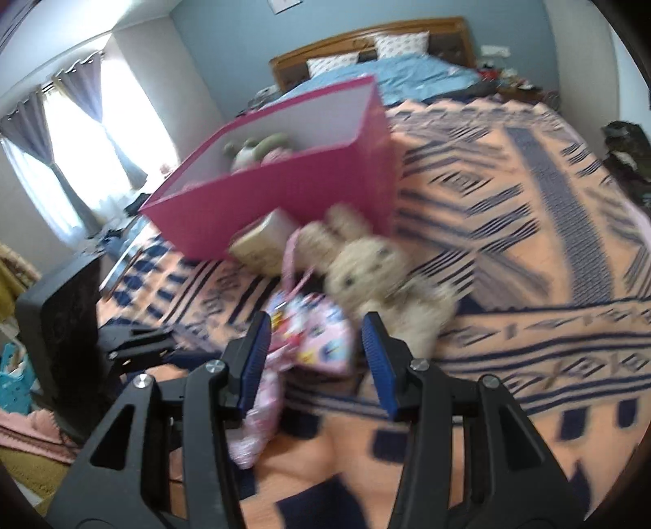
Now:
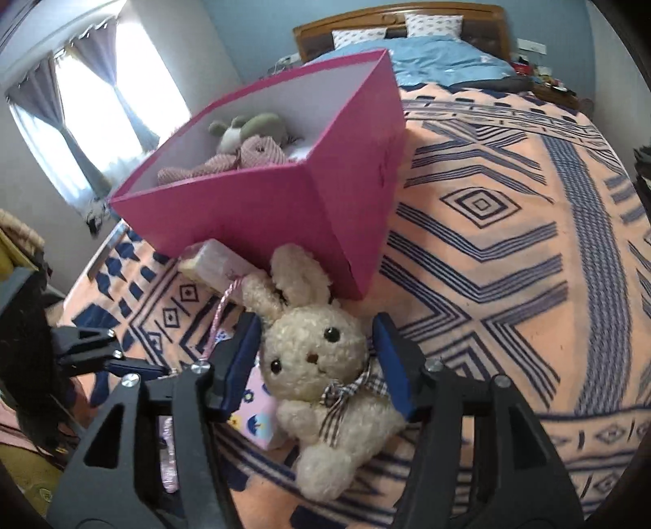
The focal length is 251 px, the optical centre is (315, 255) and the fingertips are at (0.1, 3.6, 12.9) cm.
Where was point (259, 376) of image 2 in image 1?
[327, 305]
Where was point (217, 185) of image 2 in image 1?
[270, 171]
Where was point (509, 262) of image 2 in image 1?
[490, 213]
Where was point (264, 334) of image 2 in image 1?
[328, 268]
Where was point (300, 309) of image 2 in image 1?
[357, 240]
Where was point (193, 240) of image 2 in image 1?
[240, 226]
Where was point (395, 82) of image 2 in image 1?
[381, 101]
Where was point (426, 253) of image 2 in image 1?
[426, 218]
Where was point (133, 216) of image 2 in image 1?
[166, 220]
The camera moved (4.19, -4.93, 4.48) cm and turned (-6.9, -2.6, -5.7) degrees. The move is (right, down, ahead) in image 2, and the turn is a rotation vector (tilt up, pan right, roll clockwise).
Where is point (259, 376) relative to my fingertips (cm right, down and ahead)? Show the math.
In image 1: (327, 305)
Lens distortion: too large to triangulate
Depth by eye ~ 12.6 cm
Right of the camera ~ -3.1 cm
Down from the camera ~ 6.8 cm
Offset = (right, down, depth) - fingertips = (-3.1, 6.8, 12.6) - (0.1, 3.6, 12.9) = (-3.2, 3.2, -0.3) cm
Is that point where the fingertips would close? no
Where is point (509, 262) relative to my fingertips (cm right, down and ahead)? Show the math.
In image 1: (490, 213)
Lens distortion: too large to triangulate
Depth by eye ~ 13.3 cm
Right of the camera ~ 13.3 cm
Down from the camera ~ 0.5 cm
Offset = (right, down, depth) - fingertips = (13.3, 0.5, 13.3) - (0.1, 3.6, 12.9) = (13.2, -3.1, 0.4) cm
Is that point where the fingertips would close? no
